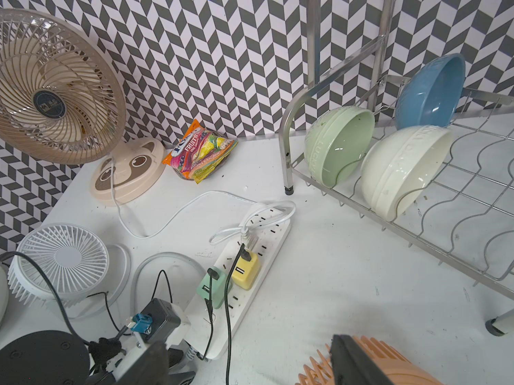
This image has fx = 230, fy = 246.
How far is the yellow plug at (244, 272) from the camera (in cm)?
30.7
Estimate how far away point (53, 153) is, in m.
0.479
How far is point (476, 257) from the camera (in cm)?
29.0
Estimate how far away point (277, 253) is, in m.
0.368
